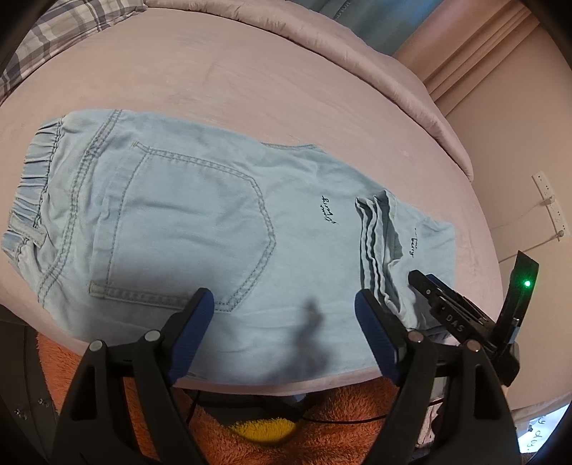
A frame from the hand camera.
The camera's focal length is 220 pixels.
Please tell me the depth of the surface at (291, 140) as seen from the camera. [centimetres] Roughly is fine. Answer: 23 cm
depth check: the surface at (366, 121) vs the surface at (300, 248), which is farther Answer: the surface at (366, 121)
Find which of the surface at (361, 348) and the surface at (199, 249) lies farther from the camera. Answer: the surface at (361, 348)
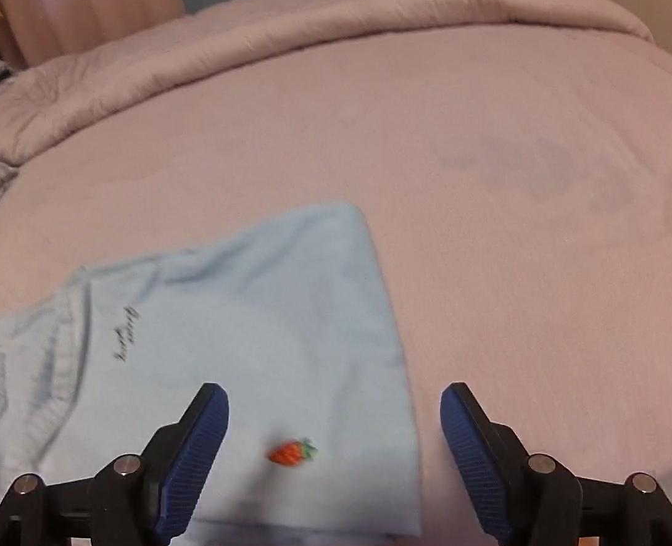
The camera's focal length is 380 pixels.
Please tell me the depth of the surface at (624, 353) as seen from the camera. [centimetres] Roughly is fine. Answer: 13 cm
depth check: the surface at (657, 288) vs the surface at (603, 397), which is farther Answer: the surface at (657, 288)
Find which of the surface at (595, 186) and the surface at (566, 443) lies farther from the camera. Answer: the surface at (595, 186)
